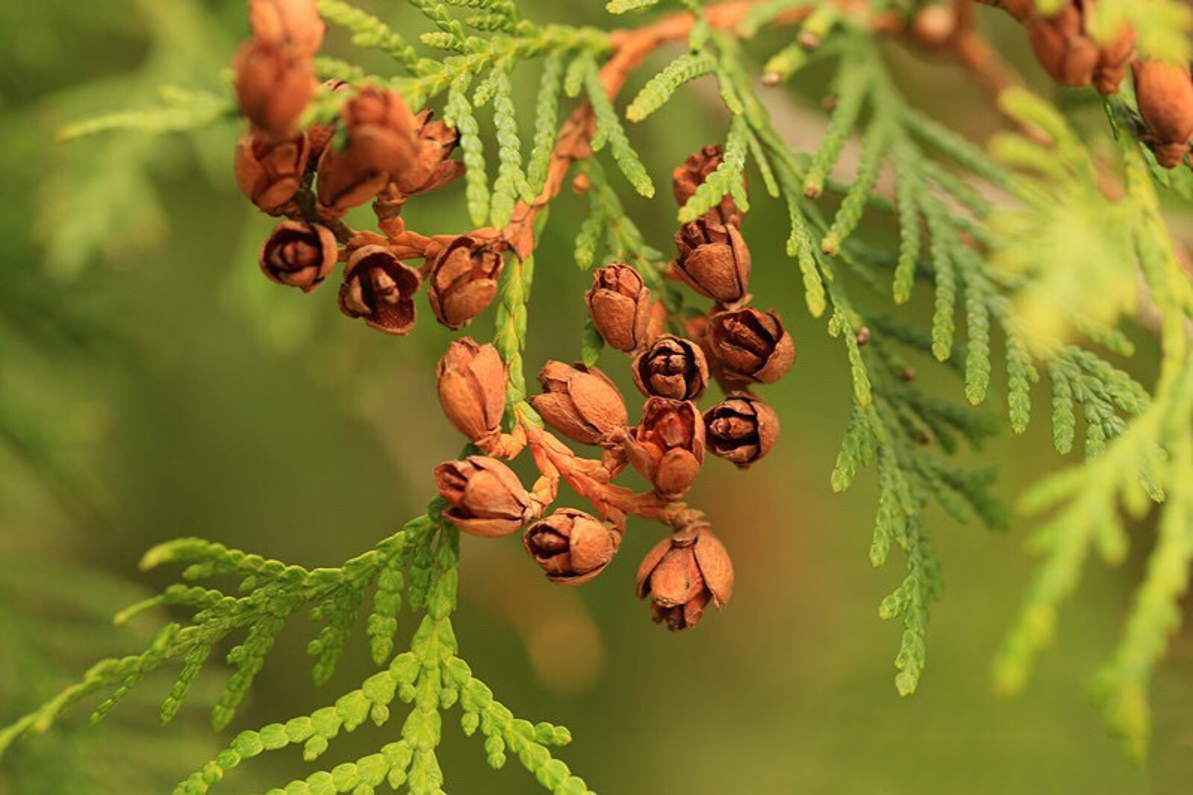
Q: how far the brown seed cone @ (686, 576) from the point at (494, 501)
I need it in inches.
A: 0.8 in
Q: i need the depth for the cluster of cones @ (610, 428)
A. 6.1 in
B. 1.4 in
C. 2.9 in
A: A
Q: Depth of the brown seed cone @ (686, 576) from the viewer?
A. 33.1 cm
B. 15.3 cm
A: B
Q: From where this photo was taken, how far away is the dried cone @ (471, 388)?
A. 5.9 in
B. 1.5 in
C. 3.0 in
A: A
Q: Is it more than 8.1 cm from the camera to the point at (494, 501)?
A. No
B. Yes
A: B
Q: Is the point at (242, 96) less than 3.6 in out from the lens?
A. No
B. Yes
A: A
